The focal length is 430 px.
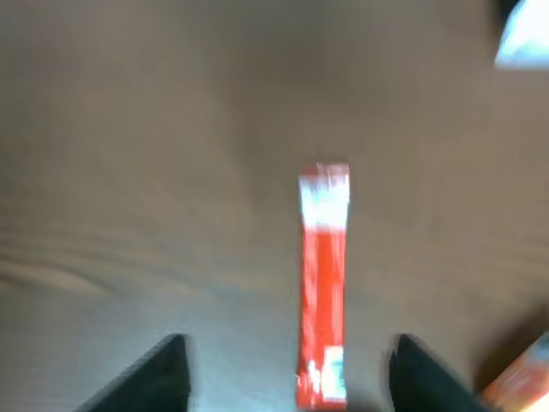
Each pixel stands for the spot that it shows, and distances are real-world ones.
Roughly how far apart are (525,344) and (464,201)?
0.114m

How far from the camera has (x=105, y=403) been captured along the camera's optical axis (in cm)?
6.4

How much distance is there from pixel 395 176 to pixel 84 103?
0.229 m

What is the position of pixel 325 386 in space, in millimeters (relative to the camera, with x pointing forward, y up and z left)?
(297, -125, -35)

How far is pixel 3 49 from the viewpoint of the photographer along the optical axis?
0.306 metres

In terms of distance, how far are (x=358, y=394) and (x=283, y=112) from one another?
207 millimetres

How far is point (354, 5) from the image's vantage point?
0.326 m

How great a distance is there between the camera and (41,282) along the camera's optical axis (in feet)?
0.964

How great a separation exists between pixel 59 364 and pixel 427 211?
27.6 cm

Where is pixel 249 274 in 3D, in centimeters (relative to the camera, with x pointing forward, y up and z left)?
(30.2, -4.8, 1.7)

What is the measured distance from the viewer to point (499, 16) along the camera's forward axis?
0.330 metres

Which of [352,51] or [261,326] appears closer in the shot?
[261,326]

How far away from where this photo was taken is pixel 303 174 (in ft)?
1.021

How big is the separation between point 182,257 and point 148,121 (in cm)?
9.9

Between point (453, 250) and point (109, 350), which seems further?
point (453, 250)

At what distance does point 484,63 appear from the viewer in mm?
328

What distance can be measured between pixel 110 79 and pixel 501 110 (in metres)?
0.292

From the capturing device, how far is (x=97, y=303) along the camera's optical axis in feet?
0.967

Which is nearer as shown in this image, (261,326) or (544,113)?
(261,326)

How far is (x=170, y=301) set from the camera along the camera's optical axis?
29.8cm

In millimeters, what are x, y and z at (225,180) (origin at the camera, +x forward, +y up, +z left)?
(308, 18, 35)
